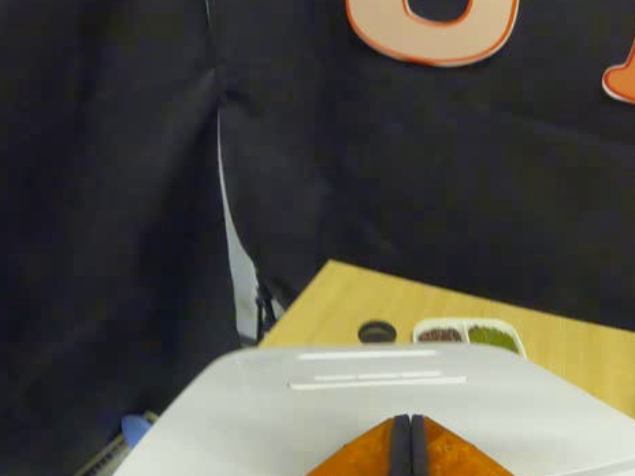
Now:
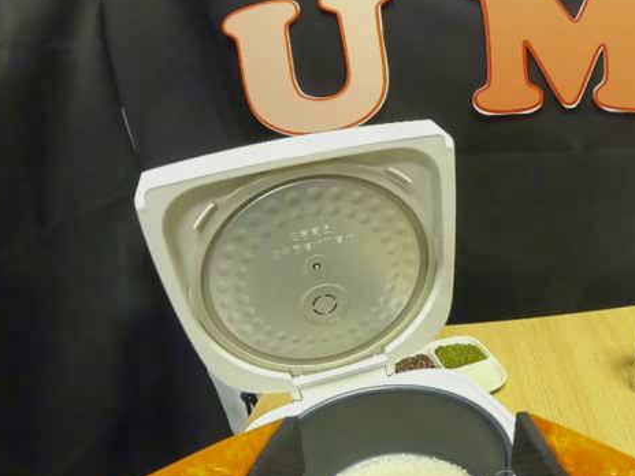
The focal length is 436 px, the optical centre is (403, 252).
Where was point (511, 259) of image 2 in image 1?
[575, 253]
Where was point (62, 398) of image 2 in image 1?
[65, 291]
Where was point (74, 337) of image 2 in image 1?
[93, 228]
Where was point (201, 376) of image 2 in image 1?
[220, 278]
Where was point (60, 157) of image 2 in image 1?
[119, 36]
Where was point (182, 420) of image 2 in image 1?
[187, 321]
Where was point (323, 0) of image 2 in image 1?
out of view
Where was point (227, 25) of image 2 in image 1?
out of view
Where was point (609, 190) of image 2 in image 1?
out of view
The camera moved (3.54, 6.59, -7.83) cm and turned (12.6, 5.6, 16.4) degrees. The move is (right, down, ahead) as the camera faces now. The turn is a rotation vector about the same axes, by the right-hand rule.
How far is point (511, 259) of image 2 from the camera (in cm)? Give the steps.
Same point in image 1: (575, 253)
Lens distortion: too large to triangulate
Depth ~ 76.2 cm
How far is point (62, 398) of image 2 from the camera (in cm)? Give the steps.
Same point in image 1: (65, 291)
Lens distortion: too large to triangulate
Depth ~ 54.8 cm
